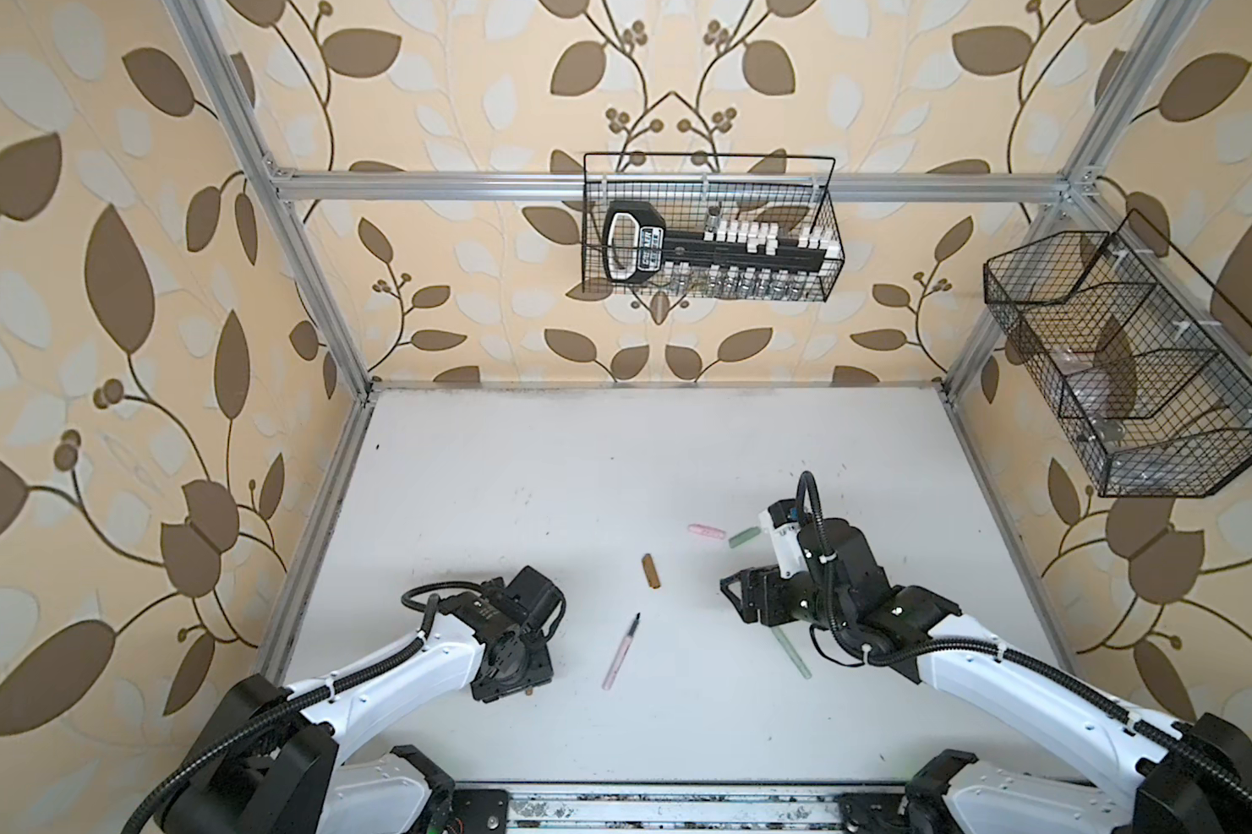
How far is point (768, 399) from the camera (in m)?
1.214
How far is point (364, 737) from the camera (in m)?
0.482
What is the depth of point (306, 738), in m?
0.429
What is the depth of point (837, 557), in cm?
62.3
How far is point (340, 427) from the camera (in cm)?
122.3
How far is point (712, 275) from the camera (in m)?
0.875
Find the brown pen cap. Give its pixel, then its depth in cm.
(653, 576), 96.4 cm
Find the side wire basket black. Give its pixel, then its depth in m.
(1088, 315), 0.870 m
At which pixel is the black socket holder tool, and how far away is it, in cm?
(722, 258), 85.5 cm
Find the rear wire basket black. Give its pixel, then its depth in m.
(659, 225), 0.827 m
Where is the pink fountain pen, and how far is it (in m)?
(620, 656), 0.883 m
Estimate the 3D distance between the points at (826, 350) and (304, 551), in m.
1.007
